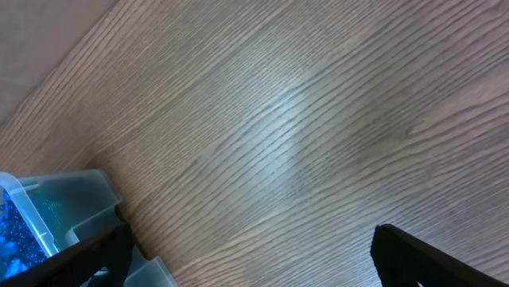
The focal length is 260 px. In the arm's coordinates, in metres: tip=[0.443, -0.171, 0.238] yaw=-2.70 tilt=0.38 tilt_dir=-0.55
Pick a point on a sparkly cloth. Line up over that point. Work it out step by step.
Sparkly cloth: at (21, 254)
Where the gripper would land: (294, 148)
Gap right in the image ≈ -0.310 m
Gap up in the image ≈ -0.124 m
Image right, in the arm's axes = (cos(yaw), sin(yaw)) = (cos(-2.70), sin(-2.70)) = (-0.904, -0.427)
Image up, in the arm's axes = (-sin(yaw), cos(yaw)) = (0.427, -0.904)
Move = gap right × image right + gap up × image up = -0.310 × (-0.904, -0.427) + (-0.124) × (0.427, -0.904) = (0.227, 0.244) m
Target = tip + move = (0.443, -0.171) + (0.227, 0.244) = (0.670, 0.073) m
Length of the move = √(0.227² + 0.244²) = 0.333 m
Lined up before moving (within 0.02 m)? 0.333 ≥ 0.02, so no
